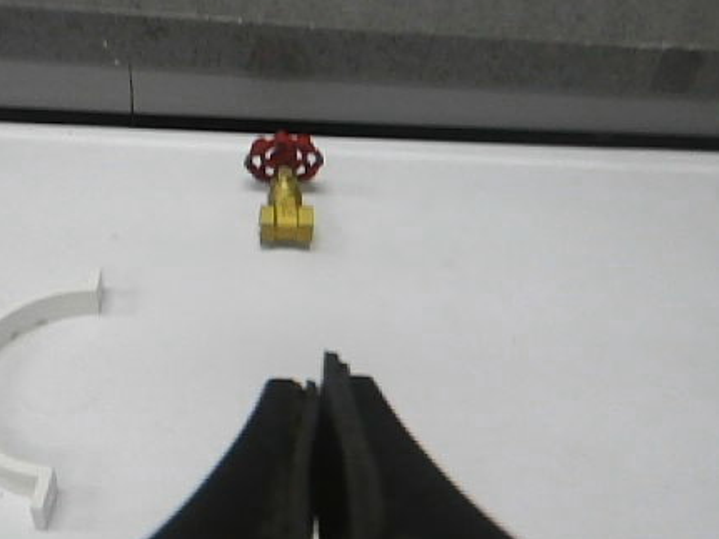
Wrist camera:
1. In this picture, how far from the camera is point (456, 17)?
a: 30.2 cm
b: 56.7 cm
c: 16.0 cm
b
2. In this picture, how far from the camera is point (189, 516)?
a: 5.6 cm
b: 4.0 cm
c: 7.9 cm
c
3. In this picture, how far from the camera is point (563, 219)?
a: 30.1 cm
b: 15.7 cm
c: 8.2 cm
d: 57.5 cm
d
